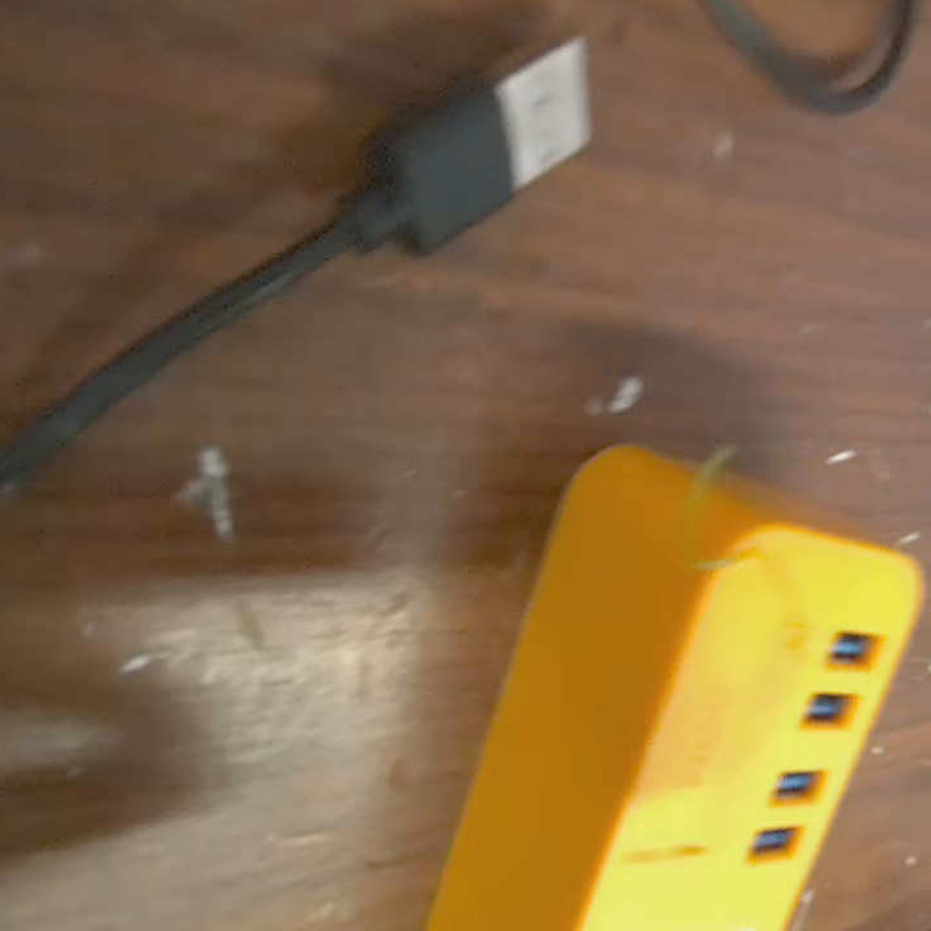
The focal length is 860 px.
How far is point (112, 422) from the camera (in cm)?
8.8
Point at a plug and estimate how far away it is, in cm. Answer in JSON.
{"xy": [488, 139], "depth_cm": 9.3}
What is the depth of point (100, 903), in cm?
10.7
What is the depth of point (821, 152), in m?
0.126
